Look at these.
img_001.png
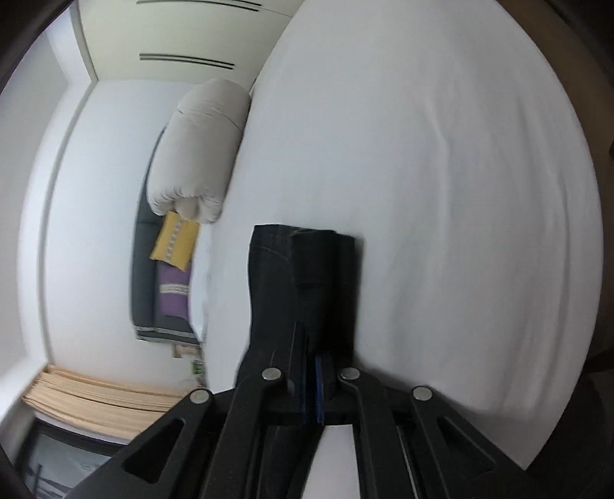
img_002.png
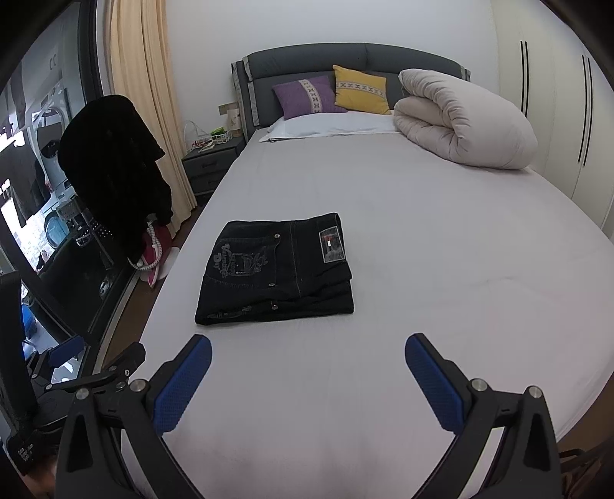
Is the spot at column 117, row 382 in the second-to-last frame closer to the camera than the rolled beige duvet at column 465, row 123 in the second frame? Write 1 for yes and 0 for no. 0
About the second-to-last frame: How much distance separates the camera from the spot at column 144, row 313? 1.65 m
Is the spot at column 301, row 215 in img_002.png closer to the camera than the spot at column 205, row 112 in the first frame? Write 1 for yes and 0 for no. 1
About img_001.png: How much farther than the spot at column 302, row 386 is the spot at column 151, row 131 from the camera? 1.57 m
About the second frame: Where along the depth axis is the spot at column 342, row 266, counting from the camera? 0.38 m
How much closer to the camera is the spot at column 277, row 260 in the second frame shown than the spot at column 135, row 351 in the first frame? 1.29 m
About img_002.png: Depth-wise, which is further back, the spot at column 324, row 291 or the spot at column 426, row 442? the spot at column 324, row 291
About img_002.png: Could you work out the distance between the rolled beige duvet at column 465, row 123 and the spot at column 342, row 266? 0.83 m
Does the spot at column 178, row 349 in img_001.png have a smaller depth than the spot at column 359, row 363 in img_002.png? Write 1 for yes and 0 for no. 0
